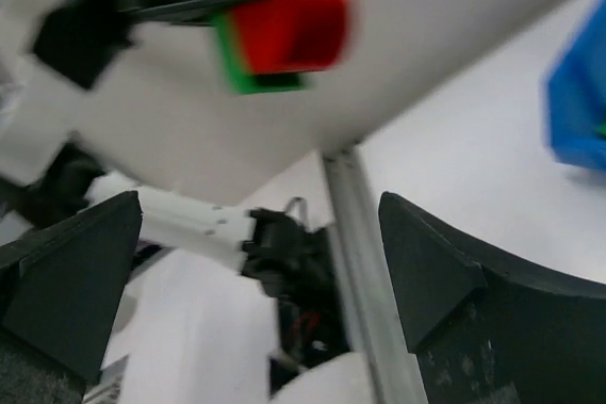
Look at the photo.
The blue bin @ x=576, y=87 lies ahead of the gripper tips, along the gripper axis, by 234 mm.
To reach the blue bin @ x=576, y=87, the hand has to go right.
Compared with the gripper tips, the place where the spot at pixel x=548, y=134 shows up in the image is higher.
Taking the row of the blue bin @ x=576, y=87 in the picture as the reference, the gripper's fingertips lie below it.
